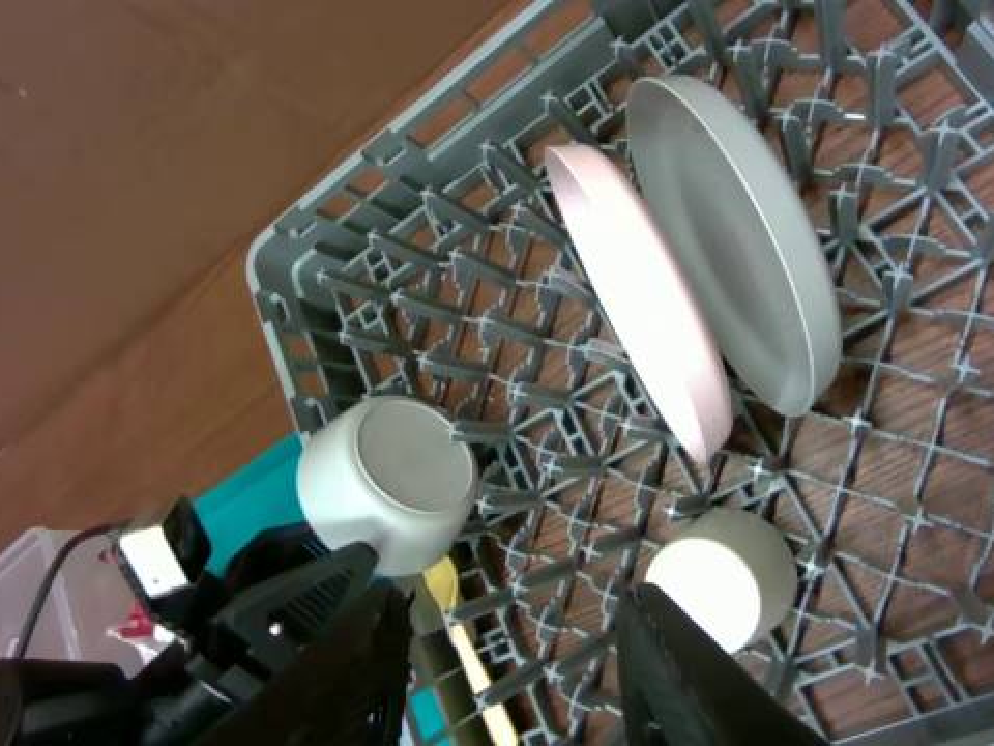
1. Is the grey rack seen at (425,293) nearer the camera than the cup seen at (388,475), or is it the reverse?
It looks like the cup is nearer.
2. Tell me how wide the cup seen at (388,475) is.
Approximately 0.109 m.
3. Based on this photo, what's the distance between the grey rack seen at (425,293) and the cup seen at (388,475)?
About 0.194 m.
